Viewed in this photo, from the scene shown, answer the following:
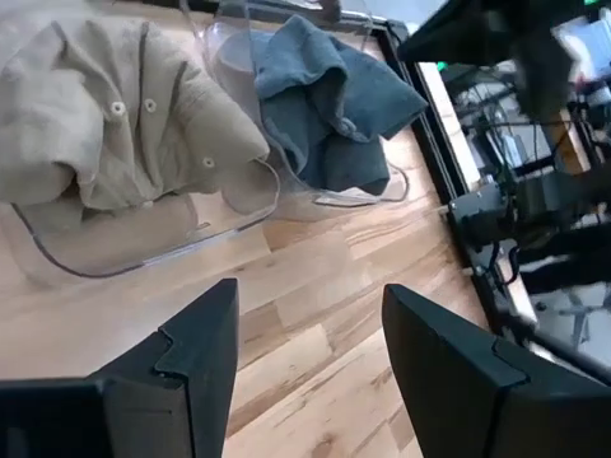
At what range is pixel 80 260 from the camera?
0.302 meters

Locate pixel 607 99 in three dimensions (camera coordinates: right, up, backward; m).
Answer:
(1.123, 0.480, -1.573)

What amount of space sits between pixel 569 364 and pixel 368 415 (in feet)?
1.232

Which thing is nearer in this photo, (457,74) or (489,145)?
(457,74)

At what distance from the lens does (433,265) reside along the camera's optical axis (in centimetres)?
63.7

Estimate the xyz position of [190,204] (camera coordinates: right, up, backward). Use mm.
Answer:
(-107, 23, -380)

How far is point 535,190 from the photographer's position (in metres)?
0.603

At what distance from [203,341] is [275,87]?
0.296m

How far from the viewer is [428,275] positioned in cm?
62.1

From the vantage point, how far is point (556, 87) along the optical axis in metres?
0.290

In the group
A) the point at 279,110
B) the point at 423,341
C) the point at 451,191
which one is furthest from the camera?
the point at 451,191

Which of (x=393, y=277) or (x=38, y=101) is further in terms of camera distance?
(x=393, y=277)

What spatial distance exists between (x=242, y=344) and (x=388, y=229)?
0.953ft

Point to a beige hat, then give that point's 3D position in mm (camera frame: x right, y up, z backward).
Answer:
(96, 116), at (-118, 64, -227)

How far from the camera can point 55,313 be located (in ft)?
0.923

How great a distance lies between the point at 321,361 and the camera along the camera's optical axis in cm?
43.4

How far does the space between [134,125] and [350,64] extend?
0.231 metres

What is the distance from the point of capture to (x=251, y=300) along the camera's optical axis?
1.299 feet
